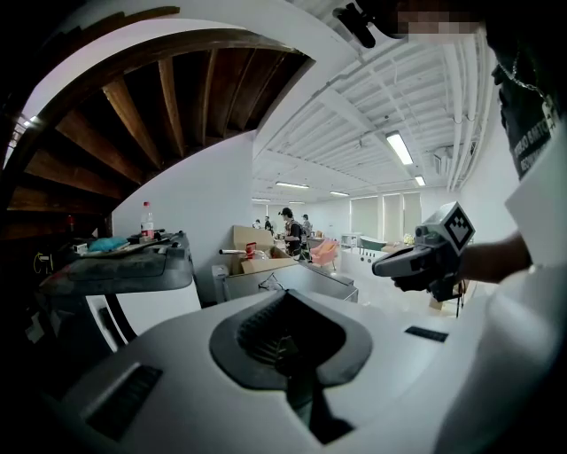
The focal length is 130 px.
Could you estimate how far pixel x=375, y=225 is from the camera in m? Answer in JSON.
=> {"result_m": 5.48}
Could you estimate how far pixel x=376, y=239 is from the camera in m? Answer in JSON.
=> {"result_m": 5.24}
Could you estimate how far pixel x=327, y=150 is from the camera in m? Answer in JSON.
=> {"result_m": 2.51}
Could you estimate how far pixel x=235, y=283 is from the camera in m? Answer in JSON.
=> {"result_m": 0.71}
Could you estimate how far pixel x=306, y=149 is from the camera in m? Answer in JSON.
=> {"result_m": 2.53}
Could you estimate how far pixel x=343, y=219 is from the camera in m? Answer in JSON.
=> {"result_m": 6.29}
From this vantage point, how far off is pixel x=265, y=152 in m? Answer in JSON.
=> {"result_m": 2.54}
